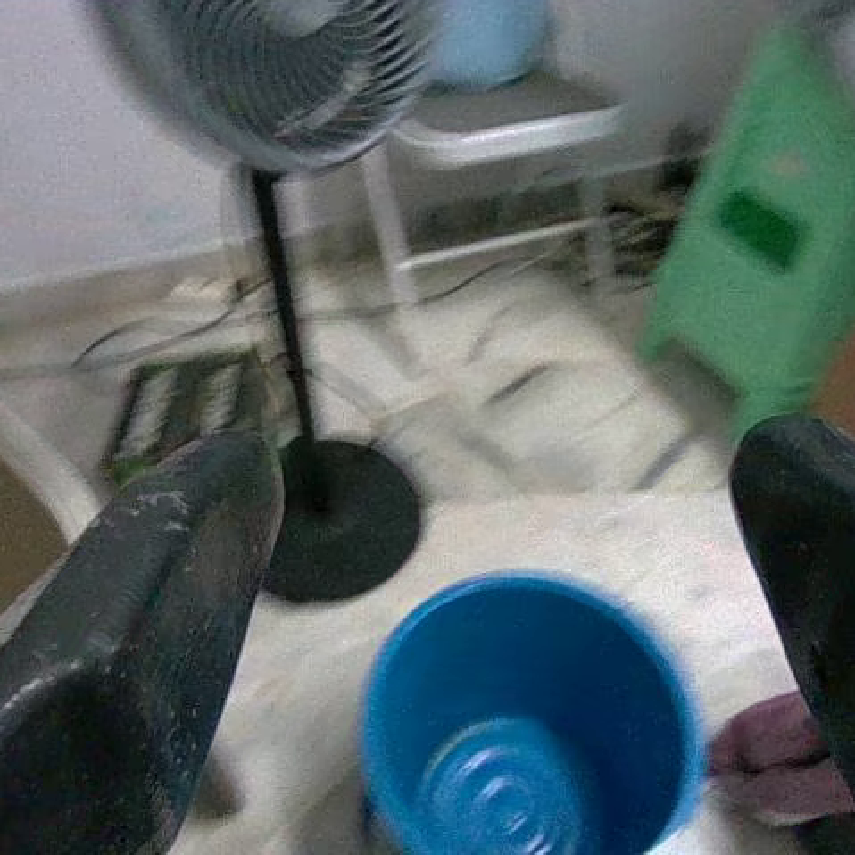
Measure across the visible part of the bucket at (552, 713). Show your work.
True size: about 26.9 cm
Endpoints: (361, 713), (695, 713)
Size in the image = 695 - 361 = 334 px
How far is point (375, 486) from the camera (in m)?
1.008
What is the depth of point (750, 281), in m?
1.034
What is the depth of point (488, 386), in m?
1.192
